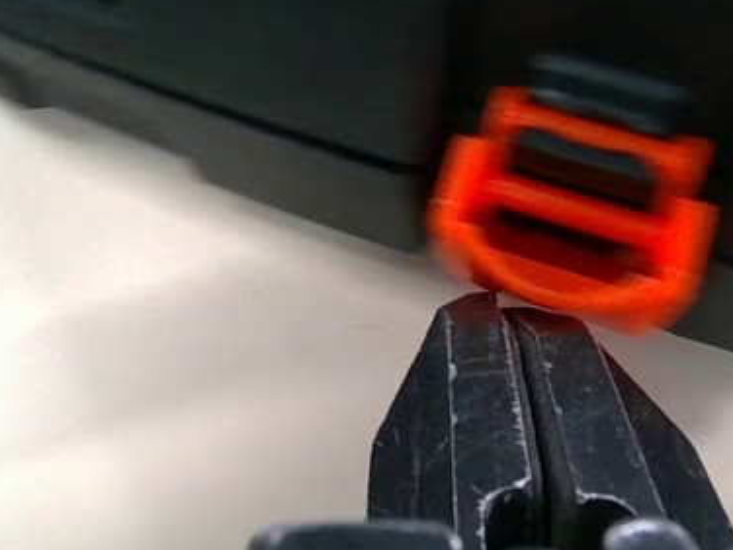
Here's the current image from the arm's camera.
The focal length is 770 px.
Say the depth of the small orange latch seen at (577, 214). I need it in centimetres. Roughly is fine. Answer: 8
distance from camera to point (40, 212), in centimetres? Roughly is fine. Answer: 14
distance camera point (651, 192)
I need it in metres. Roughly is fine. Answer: 0.08
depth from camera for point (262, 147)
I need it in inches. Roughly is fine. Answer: 4
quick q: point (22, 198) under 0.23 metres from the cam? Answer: yes
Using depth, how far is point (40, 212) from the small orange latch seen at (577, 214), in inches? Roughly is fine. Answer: 4
